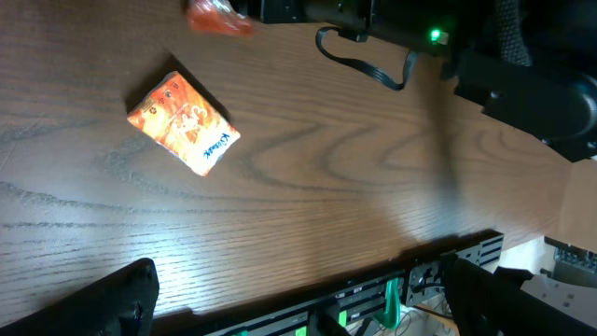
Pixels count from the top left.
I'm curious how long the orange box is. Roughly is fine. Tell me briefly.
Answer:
Approximately 0.07 m.
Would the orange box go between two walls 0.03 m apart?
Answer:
nope
